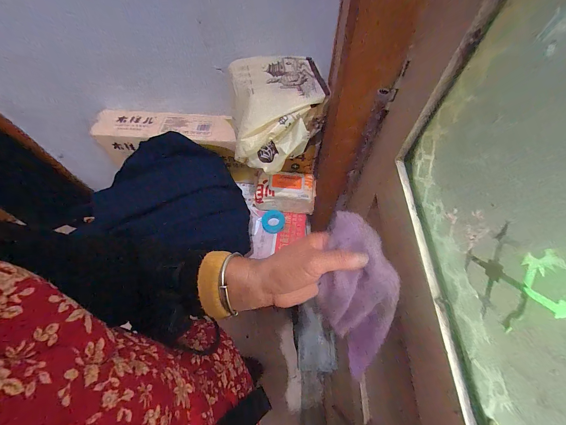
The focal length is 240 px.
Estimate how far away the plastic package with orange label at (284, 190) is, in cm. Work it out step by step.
Opposite edges: (255, 189), (315, 195)
True size ≈ 17.0 cm
Apparent size = √((315 − 255)² + (195 − 189)²) = 60 px
Depth = focal length × true size / apparent size = 240 × 17.0 / 60 = 68.0 cm
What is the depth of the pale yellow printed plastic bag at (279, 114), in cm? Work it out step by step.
Opposite edges: (274, 56), (274, 173)
True size ≈ 24.7 cm
Apparent size = 173 − 56 = 117 px
Depth = focal length × true size / apparent size = 240 × 24.7 / 117 = 50.7 cm
